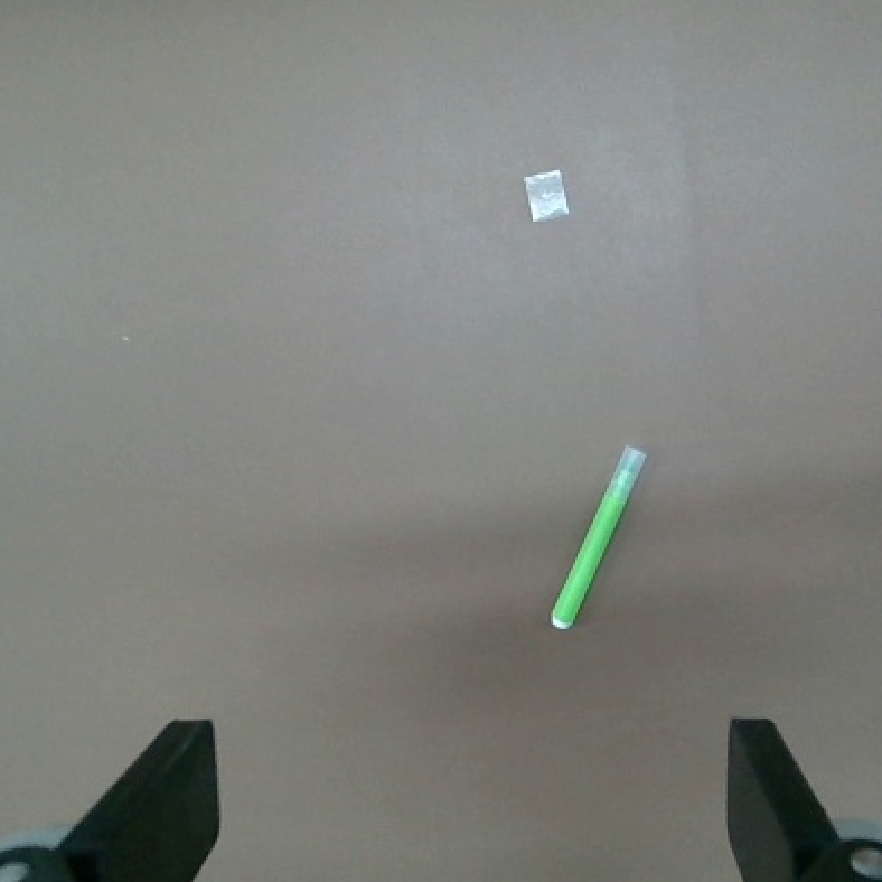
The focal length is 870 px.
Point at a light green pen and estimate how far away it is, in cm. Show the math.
Location: (614, 502)
Edges: (557, 628), (636, 450)
Size in pixels = √((636 - 557)² + (628 - 450)²) = 195 px
True size ≈ 12.9 cm
Depth = focal length × true size / size in pixels = 870 × 12.9 / 195 = 57.6 cm
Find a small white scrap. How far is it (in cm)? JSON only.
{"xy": [545, 186], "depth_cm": 54.7}
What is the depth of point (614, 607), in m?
0.579
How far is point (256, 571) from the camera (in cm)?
59.0
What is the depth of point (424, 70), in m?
0.542
